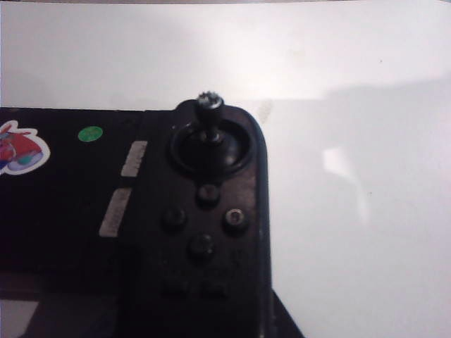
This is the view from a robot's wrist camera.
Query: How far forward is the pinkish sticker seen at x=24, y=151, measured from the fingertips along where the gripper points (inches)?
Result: 2.1 in in the pointing direction.
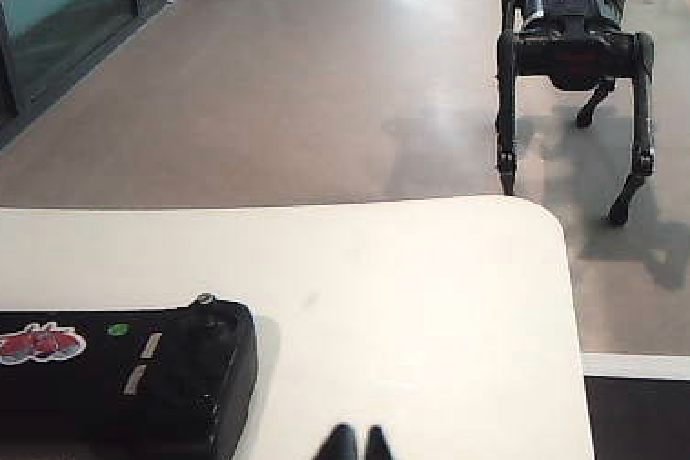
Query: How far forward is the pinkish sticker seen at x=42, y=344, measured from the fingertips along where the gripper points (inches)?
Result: 9.4 in in the pointing direction.
